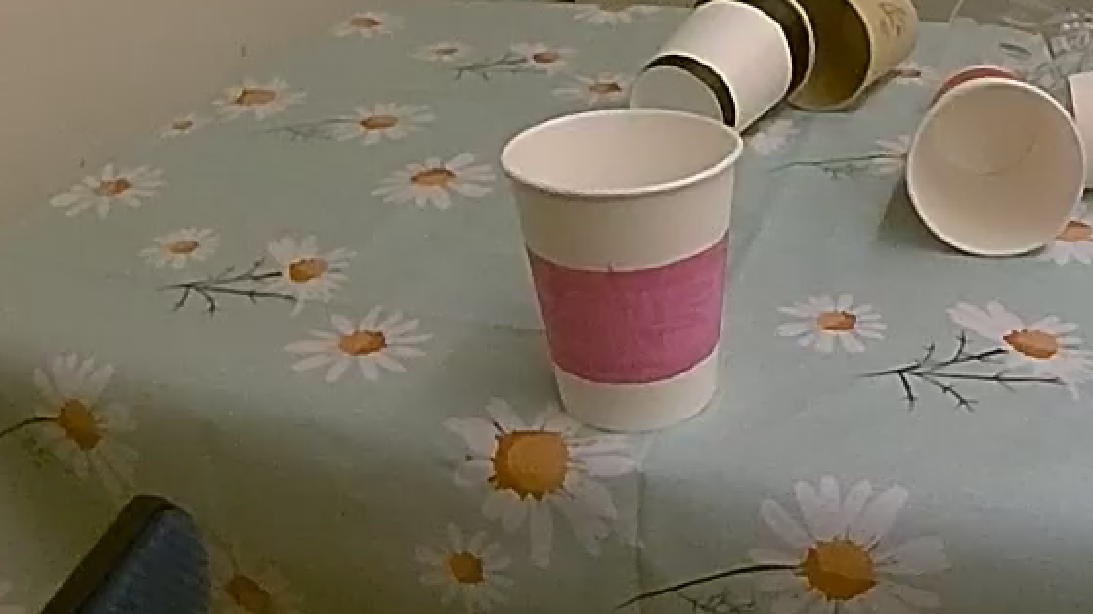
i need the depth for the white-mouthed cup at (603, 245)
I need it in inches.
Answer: 14.2 inches
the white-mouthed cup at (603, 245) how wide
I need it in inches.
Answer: 2.4 inches
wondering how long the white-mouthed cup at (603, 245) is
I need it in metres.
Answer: 0.108 metres
